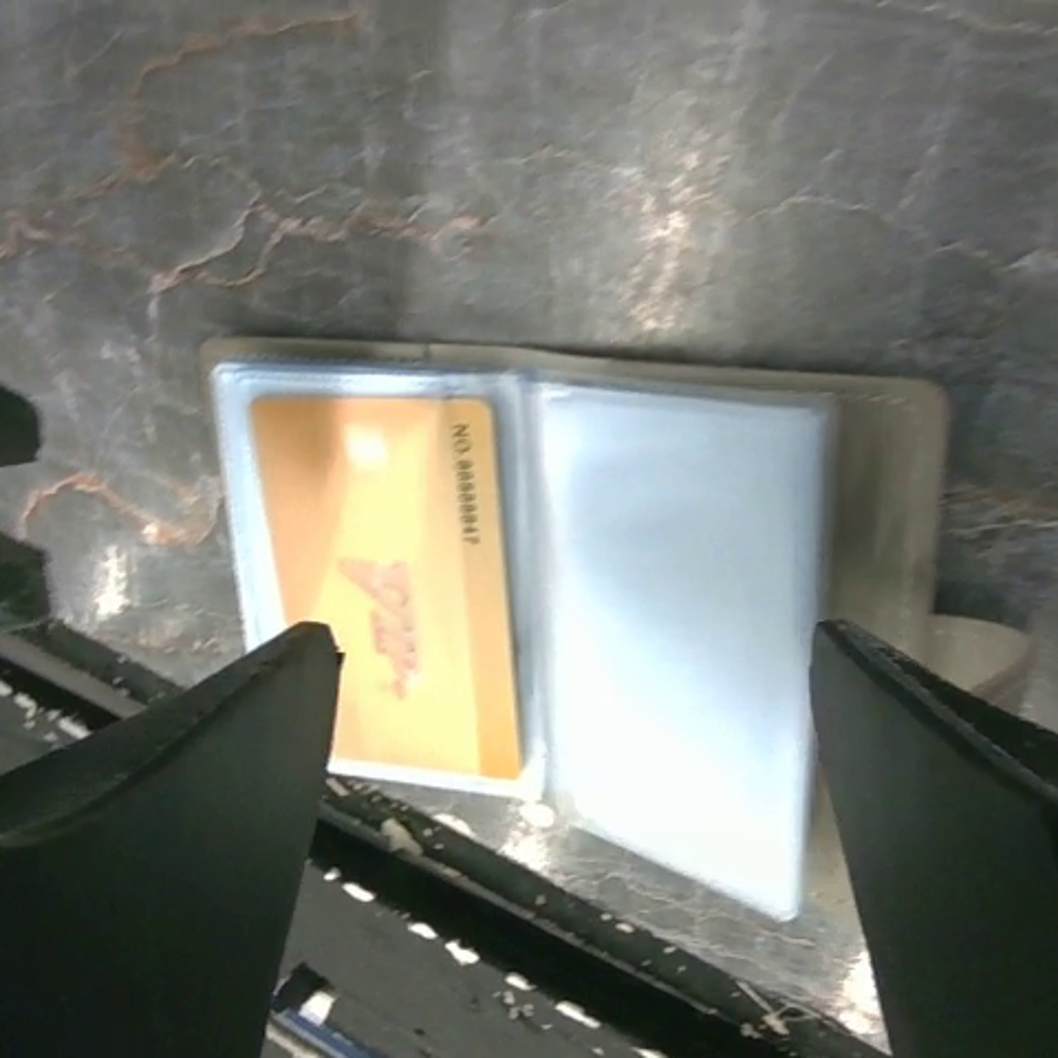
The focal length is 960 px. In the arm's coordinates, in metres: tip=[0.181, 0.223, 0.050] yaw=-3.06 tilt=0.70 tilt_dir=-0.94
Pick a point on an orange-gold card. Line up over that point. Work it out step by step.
Orange-gold card: pixel (382, 486)
Going straight down, the gripper lands at: (633, 587)
Offset right in the image: about -0.057 m
Offset up in the image: about 0.012 m
Image right, in the arm's axes = (cos(yaw), sin(yaw)) = (cos(-3.06), sin(-3.06)) = (-0.997, -0.082)
Image up, in the arm's axes = (-sin(yaw), cos(yaw)) = (0.082, -0.997)
Move = offset right * image right + offset up * image up = -0.057 * (-0.997, -0.082) + 0.012 * (0.082, -0.997) = (0.058, -0.007) m
Goal = tip + move = (0.181, 0.223) + (0.058, -0.007) = (0.239, 0.216) m
Length of the move = sqrt(0.058^2 + (-0.007)^2) = 0.058 m
Lined up before the move (within 0.02 m)? 0.058 >= 0.02, so no
